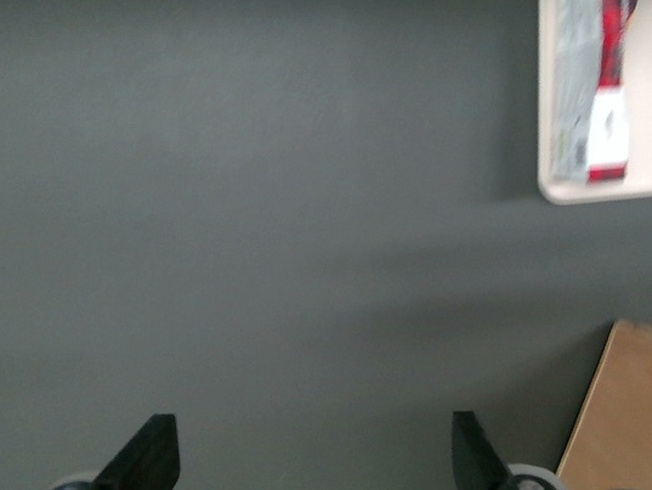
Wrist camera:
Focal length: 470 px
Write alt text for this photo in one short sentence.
A robot gripper's two dark fingers over a mostly bare grey surface, with a pale tray and a brown object at the right edge.
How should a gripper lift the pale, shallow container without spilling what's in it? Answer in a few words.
Grip the rim, keep it level
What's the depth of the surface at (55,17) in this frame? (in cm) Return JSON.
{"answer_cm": 54.0}
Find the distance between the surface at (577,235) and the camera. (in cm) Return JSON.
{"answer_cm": 58.5}
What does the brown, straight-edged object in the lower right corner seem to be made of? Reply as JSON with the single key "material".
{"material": "cardboard or wood"}
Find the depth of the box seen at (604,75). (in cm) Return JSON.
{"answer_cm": 45.0}
